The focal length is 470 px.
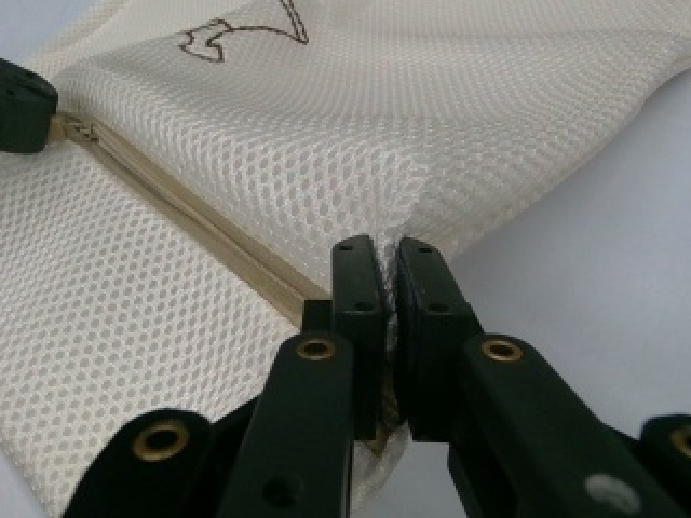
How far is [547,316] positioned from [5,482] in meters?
0.209

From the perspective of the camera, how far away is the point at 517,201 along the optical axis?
0.143 metres

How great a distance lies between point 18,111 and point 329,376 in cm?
16.2

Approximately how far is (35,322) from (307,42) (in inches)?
8.01

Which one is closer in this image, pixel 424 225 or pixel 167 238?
pixel 424 225

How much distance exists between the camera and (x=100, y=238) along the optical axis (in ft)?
0.507

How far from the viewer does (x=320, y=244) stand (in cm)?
12.1

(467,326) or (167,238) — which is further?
(167,238)

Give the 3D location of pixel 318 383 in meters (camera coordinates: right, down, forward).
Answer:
(-0.004, 0.017, 0.063)

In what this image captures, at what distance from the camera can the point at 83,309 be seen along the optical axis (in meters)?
0.137

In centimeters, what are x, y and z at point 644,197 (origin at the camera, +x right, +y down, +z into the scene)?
(11.8, -2.4, 18.5)

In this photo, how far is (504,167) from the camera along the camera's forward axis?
13.3 cm

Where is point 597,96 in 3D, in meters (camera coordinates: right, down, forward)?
(0.098, -0.064, 0.183)

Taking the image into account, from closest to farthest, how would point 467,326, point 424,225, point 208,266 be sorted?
point 467,326 → point 424,225 → point 208,266

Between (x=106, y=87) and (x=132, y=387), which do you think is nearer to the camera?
(x=132, y=387)

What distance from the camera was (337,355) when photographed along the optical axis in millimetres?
69

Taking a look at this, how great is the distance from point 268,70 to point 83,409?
0.190 metres

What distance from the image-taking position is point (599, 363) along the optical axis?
0.155 metres

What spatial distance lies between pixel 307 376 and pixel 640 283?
150 millimetres

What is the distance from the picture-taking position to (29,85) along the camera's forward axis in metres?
0.167

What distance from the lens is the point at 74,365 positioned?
0.412ft

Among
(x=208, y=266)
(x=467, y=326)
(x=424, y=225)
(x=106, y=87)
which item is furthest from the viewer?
(x=106, y=87)

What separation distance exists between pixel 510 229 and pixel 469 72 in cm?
9.0
